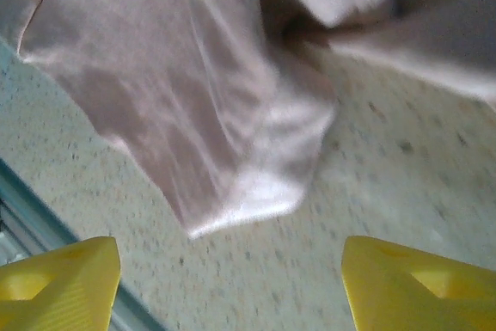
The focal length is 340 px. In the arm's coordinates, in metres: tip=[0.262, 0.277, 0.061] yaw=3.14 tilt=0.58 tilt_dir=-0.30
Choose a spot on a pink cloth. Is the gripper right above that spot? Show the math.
Pink cloth: at (159, 21)
Spot straight below the gripper: (288, 191)
Gap right in the picture ≈ -0.067 m
Gap up in the picture ≈ 0.062 m
Picture right, in the arm's axes = (cos(yaw), sin(yaw)) = (cos(3.14), sin(3.14)) = (-1.000, 0.002)
Picture up, in the arm's axes = (-sin(yaw), cos(yaw)) = (-0.002, -1.000)
Move = gap right × picture right + gap up × picture up = -0.067 × (-1.000, 0.002) + 0.062 × (-0.002, -1.000) = (0.067, -0.062) m
Target = tip + move = (0.262, 0.277) + (0.067, -0.062) = (0.329, 0.215) m
Distance to move = √(0.067² + (-0.062)²) = 0.091 m
Lined up (within 0.02 m)? 0.091 ≥ 0.02, so no
